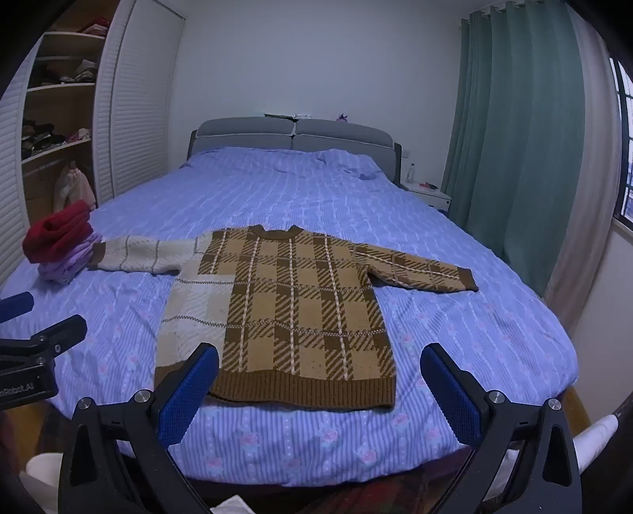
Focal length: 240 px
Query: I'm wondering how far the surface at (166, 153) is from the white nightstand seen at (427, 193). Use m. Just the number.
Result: 2.71
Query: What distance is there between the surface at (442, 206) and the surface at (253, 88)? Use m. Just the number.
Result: 2.15
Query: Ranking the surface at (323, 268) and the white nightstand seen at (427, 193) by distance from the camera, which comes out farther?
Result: white nightstand seen at (427, 193)
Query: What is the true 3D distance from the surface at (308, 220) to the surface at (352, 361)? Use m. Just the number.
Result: 0.47
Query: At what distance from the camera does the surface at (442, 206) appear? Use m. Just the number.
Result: 2.12
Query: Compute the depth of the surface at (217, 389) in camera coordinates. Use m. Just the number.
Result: 0.27
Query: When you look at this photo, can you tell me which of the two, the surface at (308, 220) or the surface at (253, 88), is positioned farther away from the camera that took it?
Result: surface at (253, 88)
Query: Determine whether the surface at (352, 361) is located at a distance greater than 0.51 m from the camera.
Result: no
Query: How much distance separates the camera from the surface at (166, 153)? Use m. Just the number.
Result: 1.99
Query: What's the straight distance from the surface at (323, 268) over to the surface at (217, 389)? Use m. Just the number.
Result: 0.31
